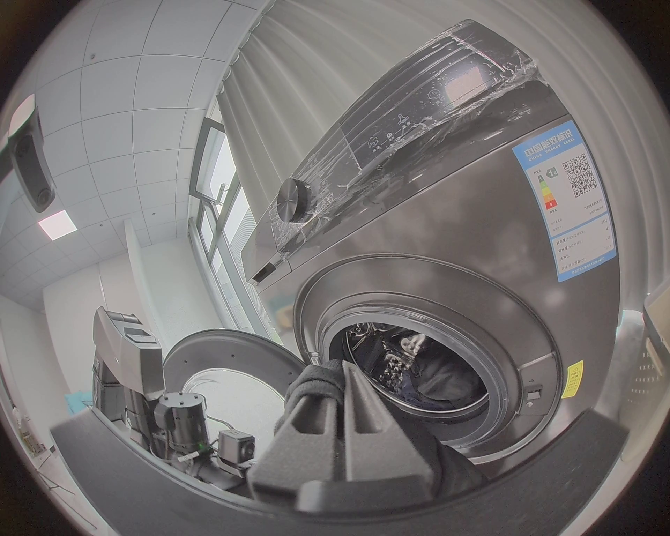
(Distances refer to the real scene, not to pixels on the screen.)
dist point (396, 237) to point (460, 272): 68 millimeters
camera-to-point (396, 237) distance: 171 millimeters
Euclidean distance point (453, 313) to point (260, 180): 1271 millimeters
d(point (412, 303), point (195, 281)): 3805 millimeters
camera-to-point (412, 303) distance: 191 millimeters
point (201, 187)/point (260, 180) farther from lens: point (201, 187)
